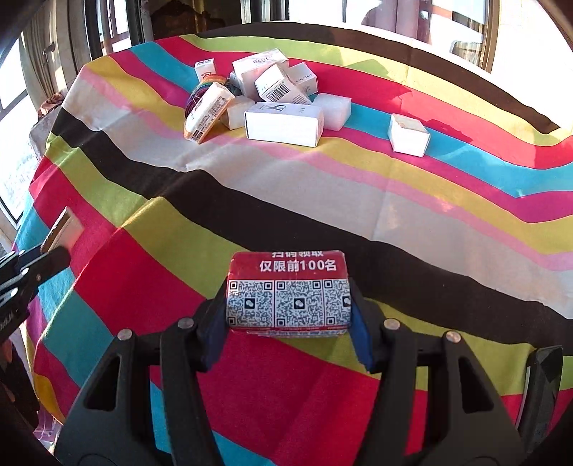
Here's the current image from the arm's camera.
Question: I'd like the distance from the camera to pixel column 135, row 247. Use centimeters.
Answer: 14.7

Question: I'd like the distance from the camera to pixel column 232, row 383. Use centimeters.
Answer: 9.6

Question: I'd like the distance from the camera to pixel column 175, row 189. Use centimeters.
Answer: 18.7

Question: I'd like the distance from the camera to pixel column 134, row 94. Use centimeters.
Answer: 26.0

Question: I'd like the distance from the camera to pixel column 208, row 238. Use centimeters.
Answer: 15.6

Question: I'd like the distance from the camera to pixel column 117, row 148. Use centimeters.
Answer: 23.3

